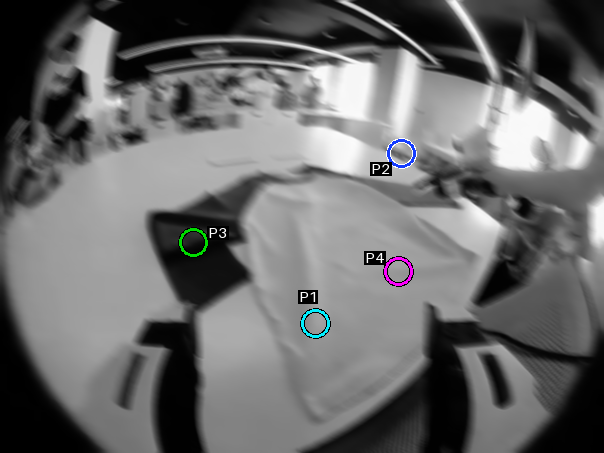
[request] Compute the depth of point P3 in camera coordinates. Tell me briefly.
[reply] I'd estimate 23.7 cm.
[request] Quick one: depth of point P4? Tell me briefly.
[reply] Close to 25.2 cm.
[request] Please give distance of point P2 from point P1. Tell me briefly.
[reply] Just about 357.0 cm.
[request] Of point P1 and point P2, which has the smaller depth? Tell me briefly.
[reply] That's point P1.
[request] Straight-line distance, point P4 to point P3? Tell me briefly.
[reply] Straight line: 28.0 cm.
